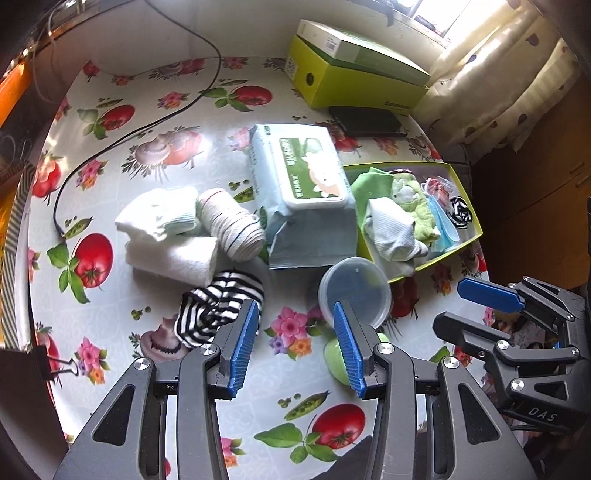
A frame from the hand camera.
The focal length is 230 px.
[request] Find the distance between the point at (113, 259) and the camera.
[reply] Around 20.0 cm
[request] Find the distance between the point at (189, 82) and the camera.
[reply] Around 30.9 cm
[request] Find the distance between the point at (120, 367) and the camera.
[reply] Around 16.7 cm
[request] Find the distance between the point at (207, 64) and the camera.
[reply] Around 32.9 cm
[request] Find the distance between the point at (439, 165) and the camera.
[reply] Around 34.4 cm
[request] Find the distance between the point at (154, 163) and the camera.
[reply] Around 24.5 cm
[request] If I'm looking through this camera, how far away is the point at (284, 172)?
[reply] Around 20.6 cm
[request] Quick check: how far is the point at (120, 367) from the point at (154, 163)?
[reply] Around 25.5 cm
